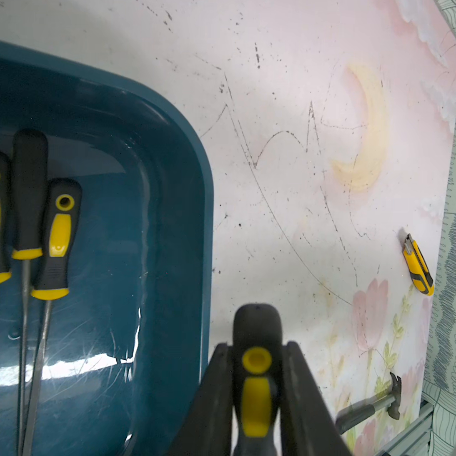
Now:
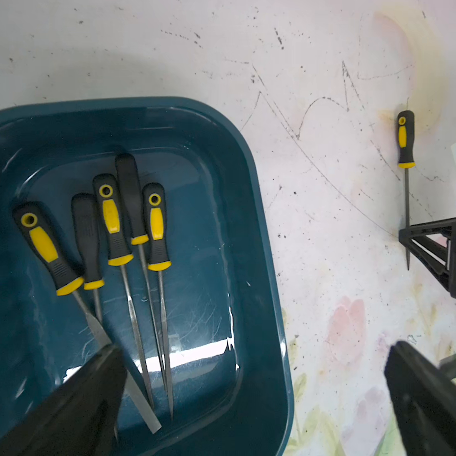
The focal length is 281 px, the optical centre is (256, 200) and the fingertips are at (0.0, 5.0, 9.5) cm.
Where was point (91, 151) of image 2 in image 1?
out of view
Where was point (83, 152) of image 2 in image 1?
out of view
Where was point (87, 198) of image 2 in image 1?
out of view
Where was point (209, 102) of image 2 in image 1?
[168, 97]
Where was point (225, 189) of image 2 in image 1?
[164, 207]
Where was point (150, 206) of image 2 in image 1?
[55, 210]
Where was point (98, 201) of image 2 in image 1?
out of view
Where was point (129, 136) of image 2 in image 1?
[45, 109]
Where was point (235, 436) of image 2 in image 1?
out of view
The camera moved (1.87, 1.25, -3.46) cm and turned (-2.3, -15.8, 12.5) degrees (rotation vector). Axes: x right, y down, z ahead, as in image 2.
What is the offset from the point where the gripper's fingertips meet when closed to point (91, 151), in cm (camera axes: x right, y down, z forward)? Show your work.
Match in image 1: out of view, so can't triangulate
Depth ≈ 20.1 cm
Right of the camera ≈ -11.8 cm
Down from the camera ≈ -3.3 cm
From the fingertips = (right, down, depth) - fingertips = (-11.8, -3.3, 20.1) - (0.0, 5.0, 9.5) = (-11.8, -8.3, 10.6) cm
Between the fingers? no
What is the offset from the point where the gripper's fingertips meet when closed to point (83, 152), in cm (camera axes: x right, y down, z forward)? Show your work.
Match in image 1: out of view, so can't triangulate
Depth ≈ 19.9 cm
Right of the camera ≈ -12.2 cm
Down from the camera ≈ -3.2 cm
From the fingertips = (right, down, depth) - fingertips = (-12.2, -3.2, 19.9) - (0.0, 5.0, 9.5) = (-12.2, -8.2, 10.4) cm
Between the fingers? no
